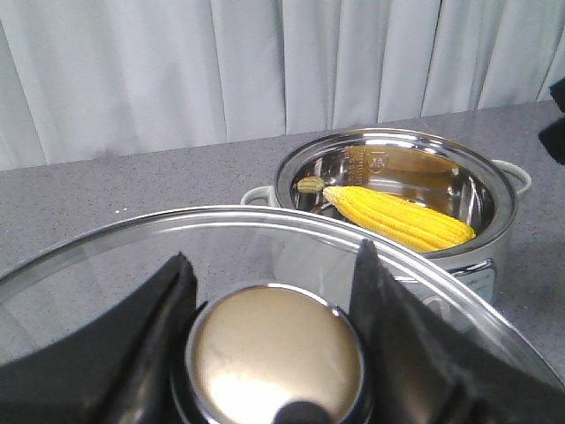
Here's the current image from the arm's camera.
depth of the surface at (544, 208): 0.613 m
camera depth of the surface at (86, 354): 0.071 m
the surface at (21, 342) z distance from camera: 0.169 m
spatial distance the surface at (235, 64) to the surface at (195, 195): 0.238 m
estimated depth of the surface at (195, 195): 0.675 m
